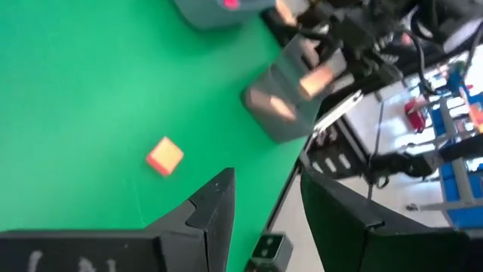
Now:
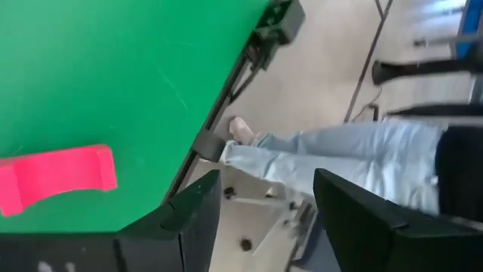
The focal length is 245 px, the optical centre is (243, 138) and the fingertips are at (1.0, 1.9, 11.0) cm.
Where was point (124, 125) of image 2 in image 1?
out of view
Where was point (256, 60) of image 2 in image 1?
out of view
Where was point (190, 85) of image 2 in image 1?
out of view
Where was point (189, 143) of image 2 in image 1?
out of view
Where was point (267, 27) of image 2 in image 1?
[261, 258]
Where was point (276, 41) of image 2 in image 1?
[270, 269]
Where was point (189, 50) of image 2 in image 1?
out of view
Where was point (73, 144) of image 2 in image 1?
out of view
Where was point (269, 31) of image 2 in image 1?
[263, 262]
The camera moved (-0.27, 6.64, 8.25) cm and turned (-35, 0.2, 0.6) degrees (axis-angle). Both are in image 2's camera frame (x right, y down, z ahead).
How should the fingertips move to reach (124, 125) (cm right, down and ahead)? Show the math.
Same point in image 1: out of view, so can't triangulate
Estimated depth ≈ 20.0 cm
Right of the camera = (x - centre x) · depth / focal length = (124 - 243) · 20.0 / 245 = -9.7 cm
Down from the camera = (y - centre y) · depth / focal length = (125 - 138) · 20.0 / 245 = -1.1 cm
Offset = (right, down, depth) - fingertips = (-9.7, -1.1, 20.0) - (1.0, 1.9, 11.0) = (-10.7, -3.0, 9.0) cm
Is that point where the fingertips would close? no
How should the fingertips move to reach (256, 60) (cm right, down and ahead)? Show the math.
Same point in image 1: out of view, so can't triangulate
Estimated depth ≈ 27.4 cm
Right of the camera = (x - centre x) · depth / focal length = (256 - 243) · 27.4 / 245 = 1.5 cm
Down from the camera = (y - centre y) · depth / focal length = (60 - 138) · 27.4 / 245 = -8.7 cm
Offset = (right, down, depth) - fingertips = (1.5, -8.7, 27.4) - (1.0, 1.9, 11.0) = (0.5, -10.6, 16.4) cm
Is that point where the fingertips would close? no
